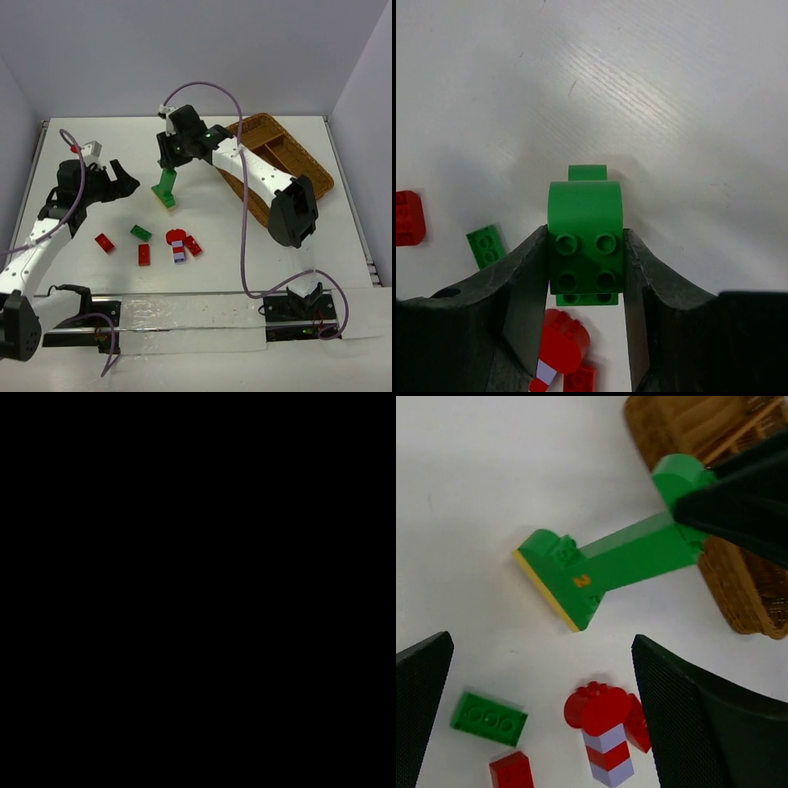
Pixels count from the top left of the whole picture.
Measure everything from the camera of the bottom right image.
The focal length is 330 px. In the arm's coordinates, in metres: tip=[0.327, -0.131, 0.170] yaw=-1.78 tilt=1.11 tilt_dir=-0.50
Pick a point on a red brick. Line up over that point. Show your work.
Red brick: at (512, 776)
Where the gripper would land: (454, 642)
Offset right in the image ≈ 0.052 m
Offset up in the image ≈ -0.112 m
Image right, in the arm's axes = (cos(yaw), sin(yaw)) = (cos(-1.78), sin(-1.78)) = (-0.208, -0.978)
Image up, in the arm's axes = (-sin(yaw), cos(yaw)) = (0.978, -0.208)
Move = offset right * image right + offset up * image up = 0.052 * (-0.208, -0.978) + (-0.112) * (0.978, -0.208) = (-0.120, -0.028) m
Target = tip + move = (0.327, -0.131) + (-0.120, -0.028) = (0.207, -0.159) m
Length of the move = sqrt((-0.120)^2 + (-0.028)^2) = 0.123 m
Lined up before moving (within 0.02 m)? 0.123 >= 0.02, so no
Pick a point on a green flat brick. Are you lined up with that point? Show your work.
Green flat brick: at (489, 717)
Where the gripper would land: (454, 642)
Offset right in the image ≈ 0.034 m
Offset up in the image ≈ -0.063 m
Image right, in the arm's axes = (cos(yaw), sin(yaw)) = (cos(-1.78), sin(-1.78)) = (-0.208, -0.978)
Image up, in the arm's axes = (-sin(yaw), cos(yaw)) = (0.978, -0.208)
Move = offset right * image right + offset up * image up = 0.034 * (-0.208, -0.978) + (-0.063) * (0.978, -0.208) = (-0.069, -0.020) m
Target = tip + move = (0.327, -0.131) + (-0.069, -0.020) = (0.258, -0.151) m
Length of the move = sqrt((-0.069)^2 + (-0.020)^2) = 0.072 m
Lined up (within 0.02 m)? 0.072 >= 0.02, so no
